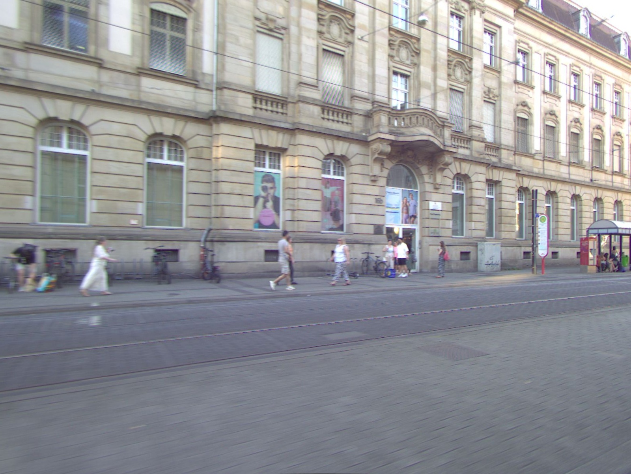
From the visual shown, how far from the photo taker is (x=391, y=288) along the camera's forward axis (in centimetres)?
1238

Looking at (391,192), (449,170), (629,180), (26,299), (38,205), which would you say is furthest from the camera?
(629,180)

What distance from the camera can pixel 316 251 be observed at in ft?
56.5

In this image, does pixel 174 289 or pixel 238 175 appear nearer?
pixel 174 289

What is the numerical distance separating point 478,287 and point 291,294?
21.0 ft

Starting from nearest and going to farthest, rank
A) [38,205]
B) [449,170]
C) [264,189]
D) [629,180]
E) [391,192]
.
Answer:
[38,205] < [264,189] < [391,192] < [449,170] < [629,180]

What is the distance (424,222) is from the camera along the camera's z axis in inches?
819

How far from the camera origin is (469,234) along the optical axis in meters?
22.4

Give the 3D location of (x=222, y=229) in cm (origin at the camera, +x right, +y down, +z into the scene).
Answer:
(-373, -30, 1568)

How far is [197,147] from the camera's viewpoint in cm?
1592

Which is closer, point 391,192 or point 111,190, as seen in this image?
point 111,190

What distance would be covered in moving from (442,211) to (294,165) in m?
9.26

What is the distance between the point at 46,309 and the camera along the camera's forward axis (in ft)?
26.7

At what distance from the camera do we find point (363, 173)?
18.8 meters

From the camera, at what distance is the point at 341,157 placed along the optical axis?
18596 millimetres

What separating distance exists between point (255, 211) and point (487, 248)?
44.9ft

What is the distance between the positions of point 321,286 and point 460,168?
46.5 feet

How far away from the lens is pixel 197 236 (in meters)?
15.7

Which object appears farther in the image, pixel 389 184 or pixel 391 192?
pixel 389 184

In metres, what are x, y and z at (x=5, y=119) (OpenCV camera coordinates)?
(-10.11, -3.66, 12.99)

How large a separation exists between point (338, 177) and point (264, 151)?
148 inches

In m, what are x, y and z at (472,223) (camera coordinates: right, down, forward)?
(9.24, -0.75, 22.64)

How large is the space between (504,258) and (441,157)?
8.29 metres
